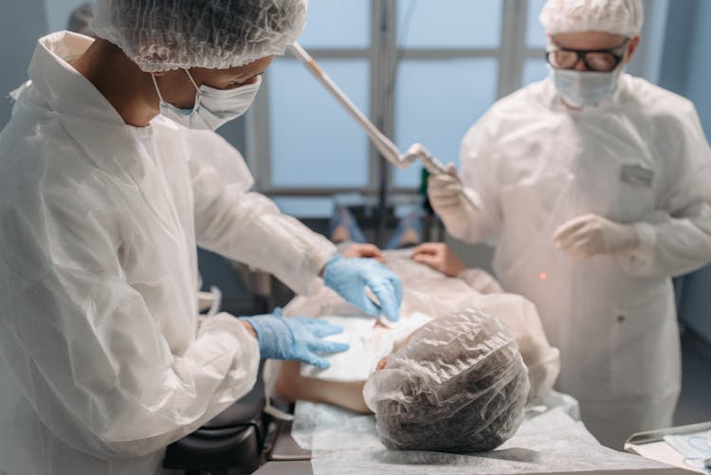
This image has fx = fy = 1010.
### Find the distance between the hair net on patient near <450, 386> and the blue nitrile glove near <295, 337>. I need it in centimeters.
about 37.6 centimeters

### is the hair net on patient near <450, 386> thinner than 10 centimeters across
no

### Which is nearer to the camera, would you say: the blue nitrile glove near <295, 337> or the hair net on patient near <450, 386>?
the hair net on patient

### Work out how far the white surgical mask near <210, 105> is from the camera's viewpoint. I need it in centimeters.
about 141.4 centimeters

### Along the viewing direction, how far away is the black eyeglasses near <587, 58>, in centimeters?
about 179.8 centimeters

